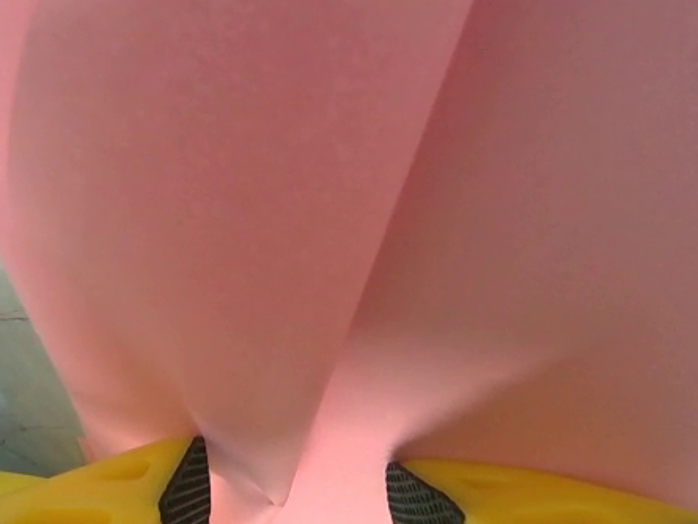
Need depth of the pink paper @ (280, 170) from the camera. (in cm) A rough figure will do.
It's roughly 6 centimetres from the lens.
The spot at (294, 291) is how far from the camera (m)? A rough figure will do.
It's roughly 0.07 metres from the lens.
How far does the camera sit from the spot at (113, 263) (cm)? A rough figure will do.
8 centimetres from the camera.
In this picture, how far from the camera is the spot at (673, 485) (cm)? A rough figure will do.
The camera is 7 centimetres from the spot at (673, 485).
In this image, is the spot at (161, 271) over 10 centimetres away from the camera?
No
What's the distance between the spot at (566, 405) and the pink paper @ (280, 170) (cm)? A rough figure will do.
approx 4 centimetres
